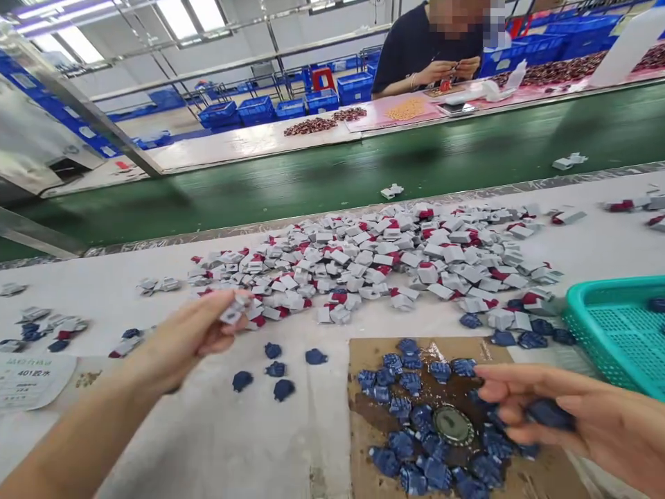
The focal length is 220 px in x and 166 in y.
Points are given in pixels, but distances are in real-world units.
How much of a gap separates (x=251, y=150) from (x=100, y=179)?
24.52 inches

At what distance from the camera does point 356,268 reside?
0.285 m

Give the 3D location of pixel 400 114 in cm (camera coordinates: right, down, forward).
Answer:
(22.2, -58.5, 73.6)

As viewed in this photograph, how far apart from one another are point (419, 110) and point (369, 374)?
38.22 inches

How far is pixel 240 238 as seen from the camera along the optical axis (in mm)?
397

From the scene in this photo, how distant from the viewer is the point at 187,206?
0.623 m

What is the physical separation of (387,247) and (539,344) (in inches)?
7.58

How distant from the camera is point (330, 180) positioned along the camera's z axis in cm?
59.0

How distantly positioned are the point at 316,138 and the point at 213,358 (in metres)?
0.794

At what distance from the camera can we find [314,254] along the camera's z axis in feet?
0.943

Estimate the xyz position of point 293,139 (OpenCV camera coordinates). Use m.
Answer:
(-0.134, -0.493, 0.750)

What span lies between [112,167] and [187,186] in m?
0.581

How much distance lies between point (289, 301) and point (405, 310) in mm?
135

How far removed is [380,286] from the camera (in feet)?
0.901

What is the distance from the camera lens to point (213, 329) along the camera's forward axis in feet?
0.623

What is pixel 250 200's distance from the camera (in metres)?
0.584

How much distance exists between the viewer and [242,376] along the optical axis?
23.4 centimetres

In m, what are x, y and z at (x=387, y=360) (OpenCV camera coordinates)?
(0.056, 0.148, 0.219)
